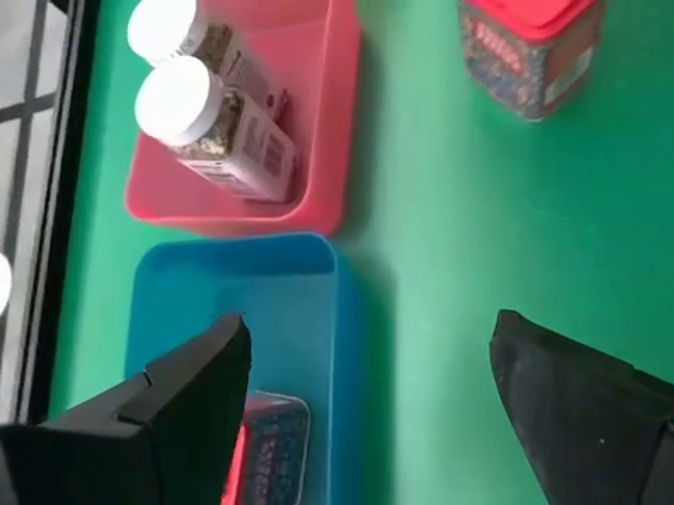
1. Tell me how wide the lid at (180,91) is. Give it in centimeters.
4.5 cm
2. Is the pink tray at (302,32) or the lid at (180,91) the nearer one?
the lid
